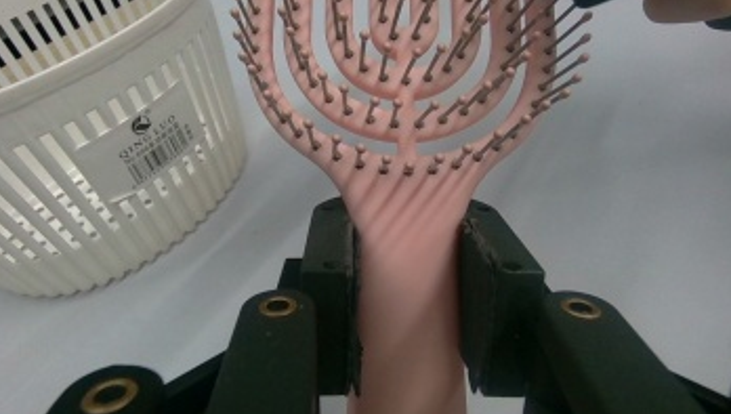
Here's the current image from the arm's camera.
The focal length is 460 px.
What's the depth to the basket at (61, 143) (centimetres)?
15.4
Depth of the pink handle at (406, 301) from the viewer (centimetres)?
8.7
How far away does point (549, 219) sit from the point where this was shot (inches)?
8.6
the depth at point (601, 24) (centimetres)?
32.9
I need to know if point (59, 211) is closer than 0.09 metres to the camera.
No.
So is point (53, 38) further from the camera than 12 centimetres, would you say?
Yes.
